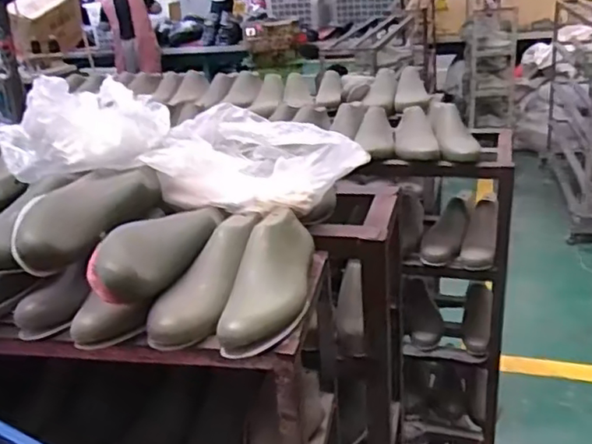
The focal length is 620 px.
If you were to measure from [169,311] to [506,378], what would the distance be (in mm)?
1858

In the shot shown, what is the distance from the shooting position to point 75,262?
79.9 cm

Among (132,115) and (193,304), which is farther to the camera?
(132,115)

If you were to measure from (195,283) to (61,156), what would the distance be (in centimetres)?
29.5

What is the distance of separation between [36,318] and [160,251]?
0.18 m

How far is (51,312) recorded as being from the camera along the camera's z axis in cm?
77.2

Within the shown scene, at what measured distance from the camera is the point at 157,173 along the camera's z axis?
89.5 cm

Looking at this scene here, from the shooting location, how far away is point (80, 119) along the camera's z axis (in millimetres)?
876

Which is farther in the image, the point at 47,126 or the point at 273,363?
the point at 47,126

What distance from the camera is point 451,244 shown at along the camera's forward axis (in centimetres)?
130.3

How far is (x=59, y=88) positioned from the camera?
908 mm

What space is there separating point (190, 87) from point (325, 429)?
4.015 feet

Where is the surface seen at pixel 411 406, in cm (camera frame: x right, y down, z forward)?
(28.6, 45.6, 152.8)

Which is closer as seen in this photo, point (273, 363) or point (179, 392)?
point (273, 363)

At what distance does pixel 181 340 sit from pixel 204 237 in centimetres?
15.1

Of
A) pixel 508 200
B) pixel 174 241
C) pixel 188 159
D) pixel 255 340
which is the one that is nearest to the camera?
pixel 255 340

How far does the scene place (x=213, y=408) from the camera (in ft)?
2.86

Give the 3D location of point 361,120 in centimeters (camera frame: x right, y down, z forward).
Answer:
(14.2, -22.2, 135.1)

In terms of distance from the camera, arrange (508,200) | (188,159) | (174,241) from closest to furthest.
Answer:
(174,241)
(188,159)
(508,200)

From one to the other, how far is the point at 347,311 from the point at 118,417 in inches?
16.34

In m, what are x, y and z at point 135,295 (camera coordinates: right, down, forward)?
(-0.185, 0.085, 0.710)

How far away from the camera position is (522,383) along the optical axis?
89.11 inches

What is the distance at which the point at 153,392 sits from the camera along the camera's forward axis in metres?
0.94
